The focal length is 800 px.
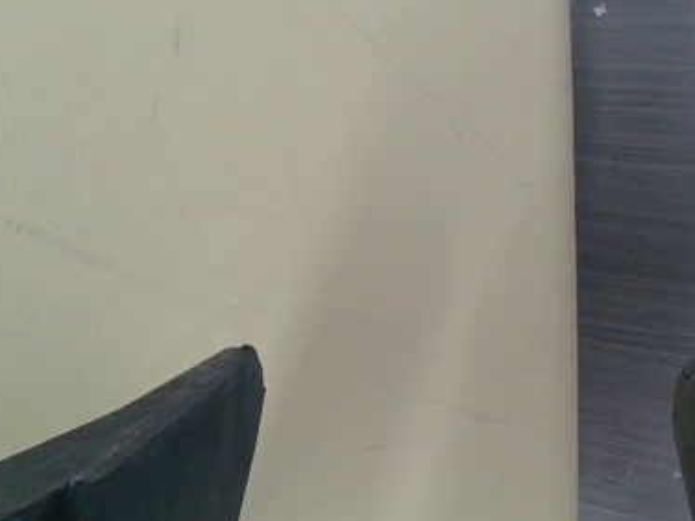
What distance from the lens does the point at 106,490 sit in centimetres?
9.3

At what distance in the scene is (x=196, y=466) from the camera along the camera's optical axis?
0.12m

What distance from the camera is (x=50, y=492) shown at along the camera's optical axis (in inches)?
3.39

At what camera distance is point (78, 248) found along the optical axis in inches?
7.39

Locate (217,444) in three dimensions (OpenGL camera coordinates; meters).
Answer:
(-0.020, -0.029, -0.129)

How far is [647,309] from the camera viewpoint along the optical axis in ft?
1.42

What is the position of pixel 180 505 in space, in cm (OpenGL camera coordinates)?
(-2.2, -3.4, -11.4)

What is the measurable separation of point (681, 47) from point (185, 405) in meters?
0.42

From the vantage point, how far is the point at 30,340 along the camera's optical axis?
18.0 centimetres

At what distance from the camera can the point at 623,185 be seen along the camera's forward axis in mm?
453

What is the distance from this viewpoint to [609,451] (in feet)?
1.42

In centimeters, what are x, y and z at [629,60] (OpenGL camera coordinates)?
(17.0, 12.1, -46.3)

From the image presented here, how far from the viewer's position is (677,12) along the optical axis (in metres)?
0.45
